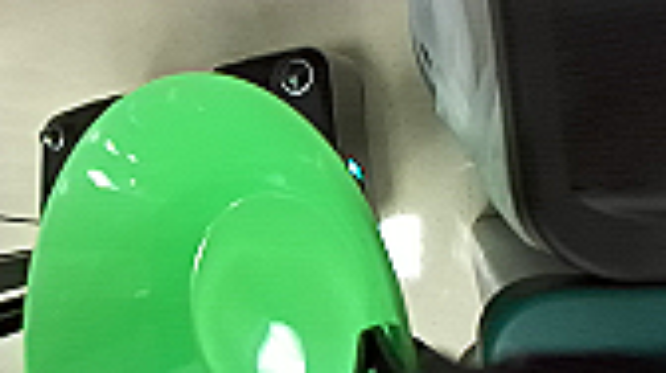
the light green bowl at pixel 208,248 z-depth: 20 cm.
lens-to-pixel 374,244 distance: 14 cm.
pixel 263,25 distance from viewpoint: 88 cm.
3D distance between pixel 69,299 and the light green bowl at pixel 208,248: 7 cm.
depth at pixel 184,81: 18 cm.
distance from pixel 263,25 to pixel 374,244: 87 cm.
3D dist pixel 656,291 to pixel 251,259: 22 cm.
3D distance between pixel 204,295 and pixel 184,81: 11 cm.
